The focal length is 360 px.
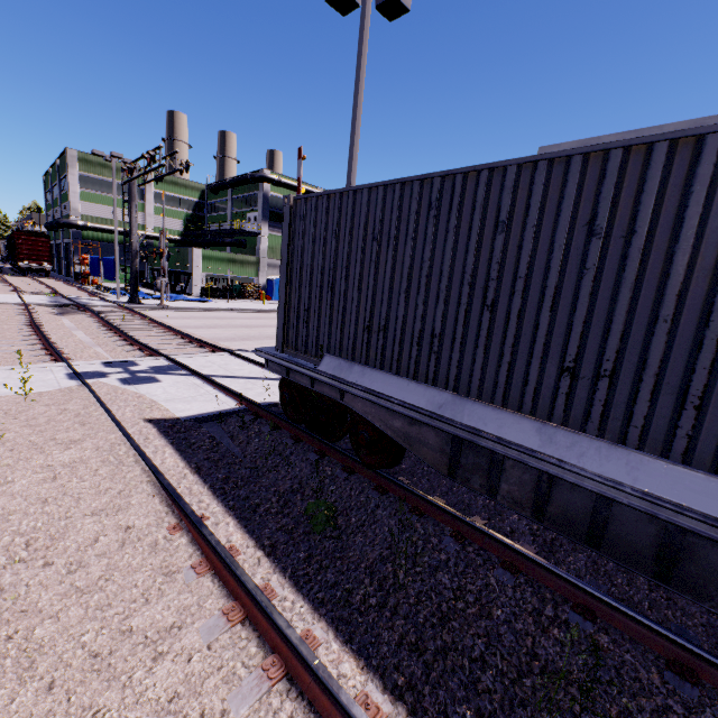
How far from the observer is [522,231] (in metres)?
3.41

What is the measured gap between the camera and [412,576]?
3.71m

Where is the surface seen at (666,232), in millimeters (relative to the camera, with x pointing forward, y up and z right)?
(2691, 946, 2309)

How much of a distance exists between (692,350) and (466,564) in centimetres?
288

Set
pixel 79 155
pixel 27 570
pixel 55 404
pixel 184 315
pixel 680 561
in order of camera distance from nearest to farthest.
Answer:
pixel 680 561 → pixel 27 570 → pixel 55 404 → pixel 184 315 → pixel 79 155

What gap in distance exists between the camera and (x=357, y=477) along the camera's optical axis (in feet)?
17.5

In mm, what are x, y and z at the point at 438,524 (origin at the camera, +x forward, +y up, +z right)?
(4410, -2033, 972)

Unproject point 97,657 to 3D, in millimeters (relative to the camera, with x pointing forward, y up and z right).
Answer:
(2568, -2139, -1874)

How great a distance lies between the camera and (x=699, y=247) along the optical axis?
2572 mm

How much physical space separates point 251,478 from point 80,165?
54836 millimetres

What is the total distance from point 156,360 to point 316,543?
9.01m

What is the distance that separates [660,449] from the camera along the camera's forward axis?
111 inches

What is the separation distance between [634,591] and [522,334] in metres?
2.91

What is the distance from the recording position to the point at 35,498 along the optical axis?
410 centimetres

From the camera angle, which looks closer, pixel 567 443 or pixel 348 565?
pixel 567 443

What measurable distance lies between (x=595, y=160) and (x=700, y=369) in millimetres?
1833

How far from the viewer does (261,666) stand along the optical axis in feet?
8.39

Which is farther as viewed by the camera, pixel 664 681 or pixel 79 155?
pixel 79 155

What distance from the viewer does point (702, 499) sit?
8.29 feet

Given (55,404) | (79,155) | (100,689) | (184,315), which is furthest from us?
(79,155)

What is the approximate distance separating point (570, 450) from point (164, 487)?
455 cm

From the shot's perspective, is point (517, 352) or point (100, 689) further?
point (517, 352)

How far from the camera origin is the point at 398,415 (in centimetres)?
454
